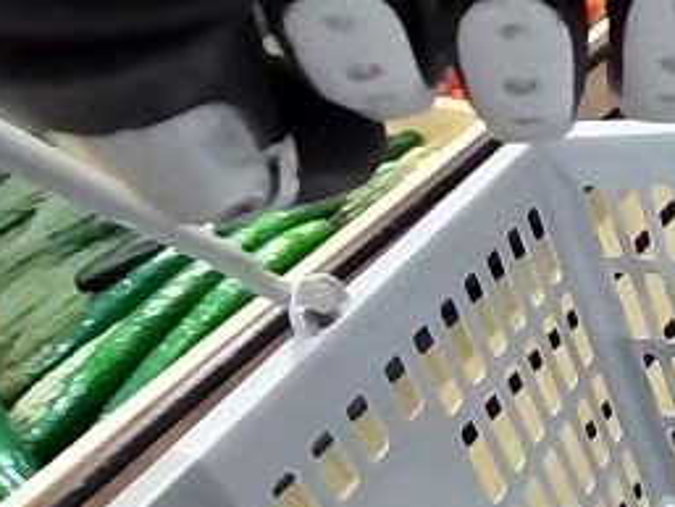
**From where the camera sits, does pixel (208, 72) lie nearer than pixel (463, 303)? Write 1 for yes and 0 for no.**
1

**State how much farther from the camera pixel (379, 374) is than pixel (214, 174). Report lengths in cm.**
16.7 centimetres

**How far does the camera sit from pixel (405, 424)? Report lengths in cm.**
27.0 centimetres

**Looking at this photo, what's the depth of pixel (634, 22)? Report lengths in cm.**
7.6 centimetres

